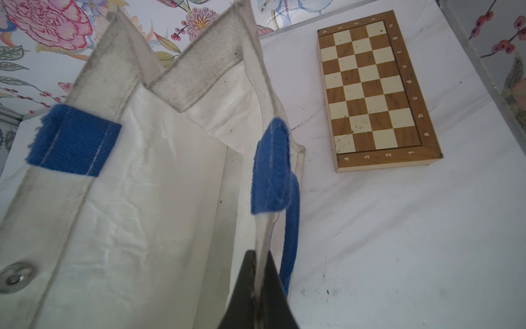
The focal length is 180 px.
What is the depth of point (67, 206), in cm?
11.1
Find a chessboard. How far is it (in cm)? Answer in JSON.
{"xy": [380, 127], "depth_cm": 25.8}
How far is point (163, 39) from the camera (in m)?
0.428
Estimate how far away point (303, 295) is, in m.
0.253
